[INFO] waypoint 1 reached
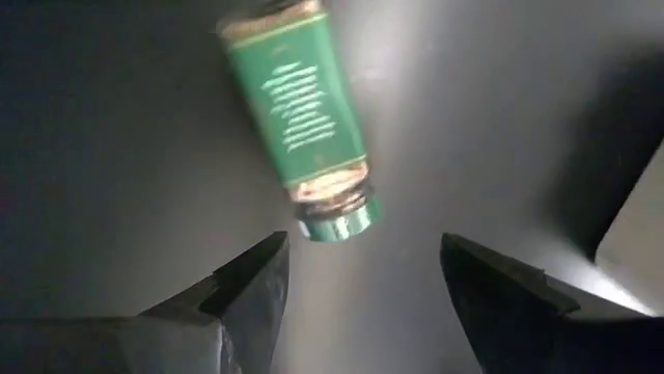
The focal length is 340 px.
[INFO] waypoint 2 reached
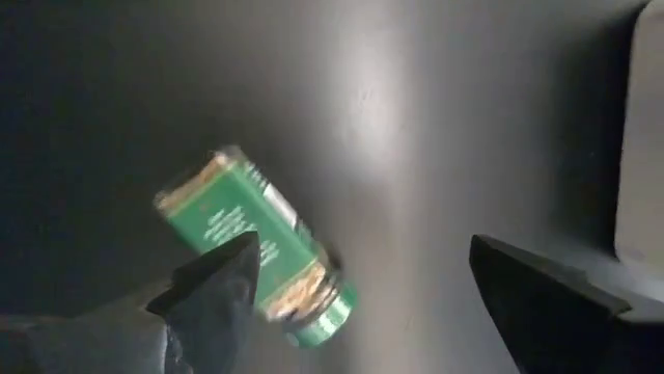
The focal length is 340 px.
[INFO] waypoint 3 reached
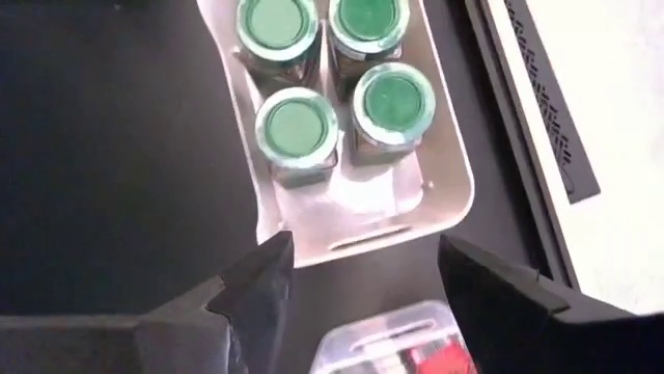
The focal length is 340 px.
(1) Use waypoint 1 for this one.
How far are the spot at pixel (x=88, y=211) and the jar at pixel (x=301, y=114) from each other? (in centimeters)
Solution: Around 13.5 centimeters.
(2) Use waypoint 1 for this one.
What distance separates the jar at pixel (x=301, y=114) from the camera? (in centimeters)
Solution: Around 13.4 centimeters.
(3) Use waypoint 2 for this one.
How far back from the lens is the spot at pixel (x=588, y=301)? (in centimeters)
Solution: Around 6.2 centimeters.
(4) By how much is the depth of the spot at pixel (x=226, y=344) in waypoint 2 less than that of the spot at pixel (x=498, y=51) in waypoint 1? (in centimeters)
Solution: 9.9 centimeters.
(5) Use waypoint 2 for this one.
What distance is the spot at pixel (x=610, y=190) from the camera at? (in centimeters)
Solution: Around 21.9 centimeters.
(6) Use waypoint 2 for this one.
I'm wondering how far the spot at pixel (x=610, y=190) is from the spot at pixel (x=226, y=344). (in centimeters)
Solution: Around 25.1 centimeters.
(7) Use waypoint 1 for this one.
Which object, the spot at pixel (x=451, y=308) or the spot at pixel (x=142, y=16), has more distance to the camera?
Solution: The spot at pixel (x=451, y=308).
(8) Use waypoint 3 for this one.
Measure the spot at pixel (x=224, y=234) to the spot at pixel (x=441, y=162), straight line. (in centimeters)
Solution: Around 18.2 centimeters.
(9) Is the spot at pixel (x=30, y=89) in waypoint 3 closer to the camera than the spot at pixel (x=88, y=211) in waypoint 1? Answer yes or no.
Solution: No.
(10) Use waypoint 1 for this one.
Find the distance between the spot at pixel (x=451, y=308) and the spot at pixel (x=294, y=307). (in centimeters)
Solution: Around 11.3 centimeters.
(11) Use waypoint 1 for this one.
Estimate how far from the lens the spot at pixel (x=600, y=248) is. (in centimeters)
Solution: Around 24.6 centimeters.
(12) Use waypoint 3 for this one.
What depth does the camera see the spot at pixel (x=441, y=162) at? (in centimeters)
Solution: Around 23.9 centimeters.
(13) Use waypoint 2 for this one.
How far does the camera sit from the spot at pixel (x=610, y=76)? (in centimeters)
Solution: Around 20.7 centimeters.
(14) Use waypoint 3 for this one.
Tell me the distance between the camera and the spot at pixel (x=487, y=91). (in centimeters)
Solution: Around 29.1 centimeters.
